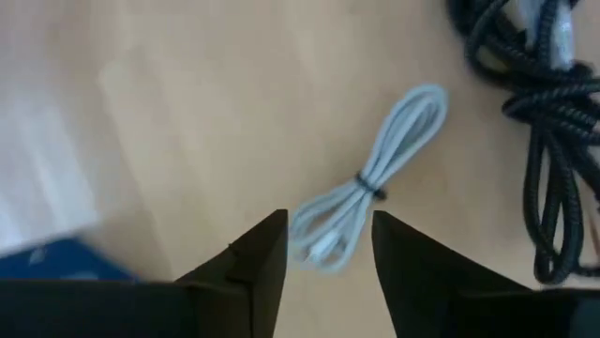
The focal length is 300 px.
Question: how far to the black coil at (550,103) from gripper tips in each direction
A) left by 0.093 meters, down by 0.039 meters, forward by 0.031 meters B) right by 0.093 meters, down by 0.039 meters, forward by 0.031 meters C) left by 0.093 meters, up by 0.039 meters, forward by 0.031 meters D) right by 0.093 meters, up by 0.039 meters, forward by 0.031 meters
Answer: D

